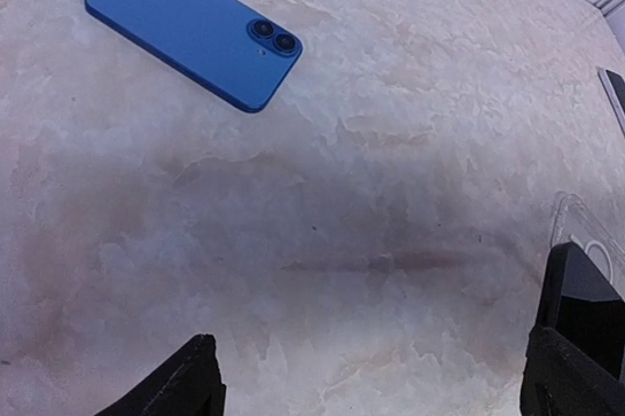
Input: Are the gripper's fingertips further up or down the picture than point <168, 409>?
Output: In the picture, the gripper's fingertips appear further up.
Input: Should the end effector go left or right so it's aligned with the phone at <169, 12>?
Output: Left, no doubt.
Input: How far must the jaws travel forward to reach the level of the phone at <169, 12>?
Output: About 18.5 centimeters along the axis.
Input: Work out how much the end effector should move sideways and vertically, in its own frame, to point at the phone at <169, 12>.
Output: It's 12.9 centimeters to the left and 7.0 centimeters up in the gripper's frame.
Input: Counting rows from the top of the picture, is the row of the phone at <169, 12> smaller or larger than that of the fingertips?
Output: The row number is smaller for the phone at <169, 12>.
